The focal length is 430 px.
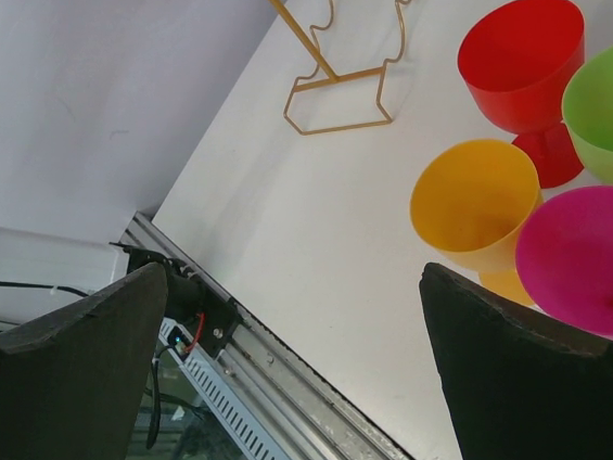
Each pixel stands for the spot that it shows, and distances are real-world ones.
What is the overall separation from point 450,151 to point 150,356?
0.250m

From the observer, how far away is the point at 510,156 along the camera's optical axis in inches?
11.40

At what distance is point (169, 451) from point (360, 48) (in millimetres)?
1107

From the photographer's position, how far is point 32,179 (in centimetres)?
71.2

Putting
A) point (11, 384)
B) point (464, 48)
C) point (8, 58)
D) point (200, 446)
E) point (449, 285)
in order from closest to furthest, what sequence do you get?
point (11, 384) → point (449, 285) → point (464, 48) → point (8, 58) → point (200, 446)

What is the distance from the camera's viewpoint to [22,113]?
0.668 meters

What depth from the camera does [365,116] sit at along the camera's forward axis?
592mm

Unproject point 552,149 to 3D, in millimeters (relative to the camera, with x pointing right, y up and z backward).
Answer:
(245, 81, -422)

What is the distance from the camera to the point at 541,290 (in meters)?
0.258

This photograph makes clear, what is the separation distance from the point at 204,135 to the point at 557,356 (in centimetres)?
81.6

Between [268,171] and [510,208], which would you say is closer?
[510,208]

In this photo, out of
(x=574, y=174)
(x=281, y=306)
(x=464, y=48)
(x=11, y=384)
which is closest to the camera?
(x=11, y=384)

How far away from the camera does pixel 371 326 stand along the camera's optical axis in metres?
0.471

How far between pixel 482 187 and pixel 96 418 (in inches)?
12.27

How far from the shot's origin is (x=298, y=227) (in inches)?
23.16

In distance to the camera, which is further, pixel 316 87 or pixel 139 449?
pixel 139 449

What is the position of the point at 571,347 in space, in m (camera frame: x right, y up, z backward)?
(0.048, -0.021, -0.078)

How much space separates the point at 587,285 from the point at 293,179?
1.348 feet

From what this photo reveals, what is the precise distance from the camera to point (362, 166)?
0.561 metres

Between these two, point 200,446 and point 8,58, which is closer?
point 8,58

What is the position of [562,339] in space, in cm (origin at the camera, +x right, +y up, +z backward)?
(5.0, -2.1, -8.3)

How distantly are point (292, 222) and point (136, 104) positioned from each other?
414 millimetres

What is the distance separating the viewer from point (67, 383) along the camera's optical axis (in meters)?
0.084
